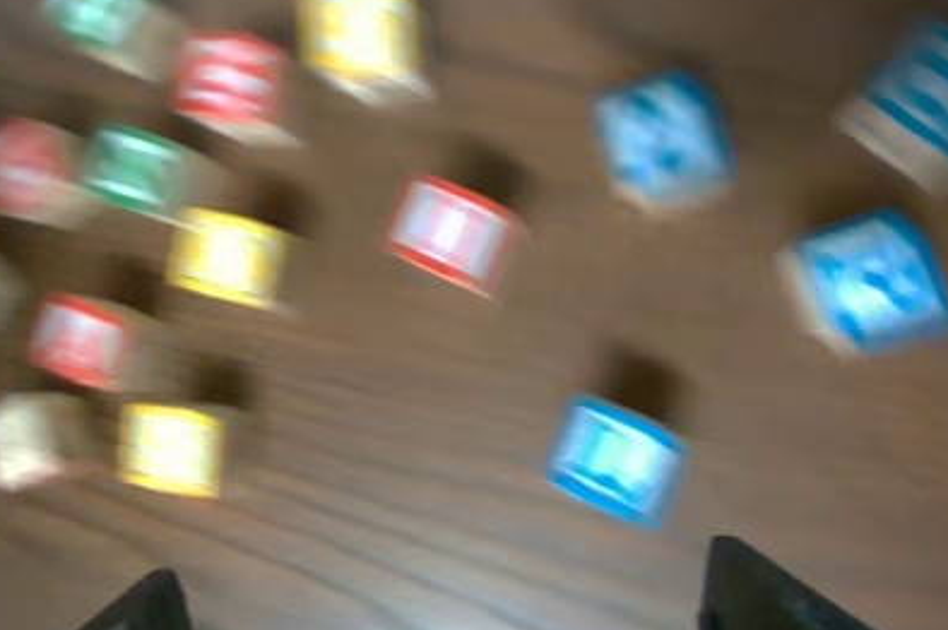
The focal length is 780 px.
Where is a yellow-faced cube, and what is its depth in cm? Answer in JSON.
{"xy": [229, 246], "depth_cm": 28.4}
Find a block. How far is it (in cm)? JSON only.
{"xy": [941, 114], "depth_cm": 22.5}
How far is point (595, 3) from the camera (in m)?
0.284
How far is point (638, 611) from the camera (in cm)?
26.9
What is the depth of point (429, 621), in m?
0.289
